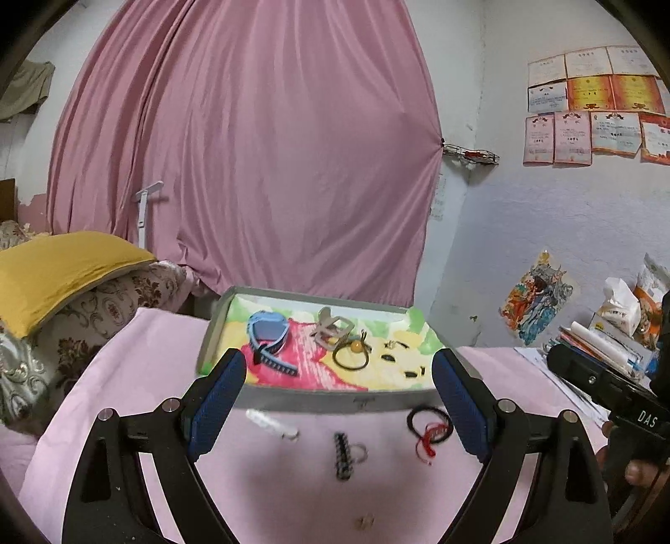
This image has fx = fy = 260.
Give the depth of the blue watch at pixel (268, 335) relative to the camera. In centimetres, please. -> 32.2 cm.
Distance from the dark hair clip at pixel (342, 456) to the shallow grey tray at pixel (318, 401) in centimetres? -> 6.0 cm.
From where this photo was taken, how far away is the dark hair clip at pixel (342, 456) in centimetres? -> 19.2 cm.
